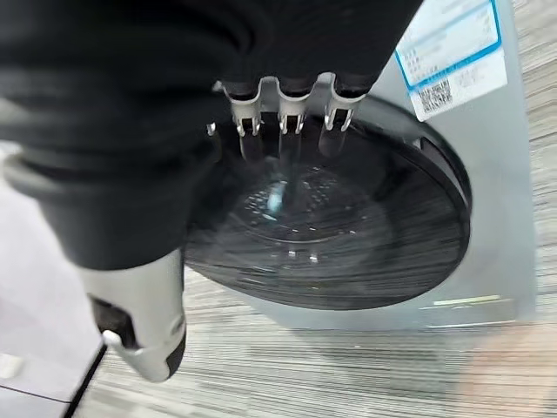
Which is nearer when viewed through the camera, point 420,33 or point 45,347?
point 420,33

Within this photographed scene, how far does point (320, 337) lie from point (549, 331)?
458mm

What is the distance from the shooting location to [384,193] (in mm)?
265

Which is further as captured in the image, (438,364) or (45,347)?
(45,347)

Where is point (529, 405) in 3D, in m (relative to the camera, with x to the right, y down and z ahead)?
(0.422, 0.291, 0.426)

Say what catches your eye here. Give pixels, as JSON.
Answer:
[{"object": "dark glass", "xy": [348, 226]}]

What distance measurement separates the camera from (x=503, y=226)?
0.298 metres

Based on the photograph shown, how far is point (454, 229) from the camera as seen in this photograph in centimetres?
27.2

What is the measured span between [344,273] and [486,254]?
6.67 inches

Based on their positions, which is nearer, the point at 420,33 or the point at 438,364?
the point at 420,33

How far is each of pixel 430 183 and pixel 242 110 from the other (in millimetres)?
188

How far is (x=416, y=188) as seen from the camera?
0.818 ft

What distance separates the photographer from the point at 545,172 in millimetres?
593

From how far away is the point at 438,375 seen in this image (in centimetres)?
53.5

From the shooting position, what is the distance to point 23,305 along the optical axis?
108.7 centimetres

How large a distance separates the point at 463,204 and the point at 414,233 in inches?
2.15

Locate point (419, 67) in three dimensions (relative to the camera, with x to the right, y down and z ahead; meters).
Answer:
(0.118, -0.119, 0.211)

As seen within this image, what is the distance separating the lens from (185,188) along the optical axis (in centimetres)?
6.8
